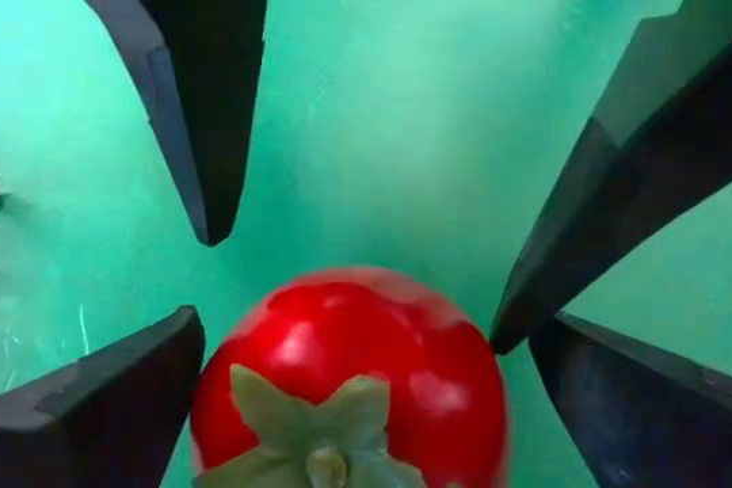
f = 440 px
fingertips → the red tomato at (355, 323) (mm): 30
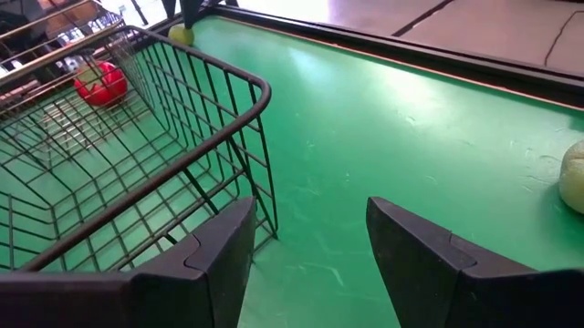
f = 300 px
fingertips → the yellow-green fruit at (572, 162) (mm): 185
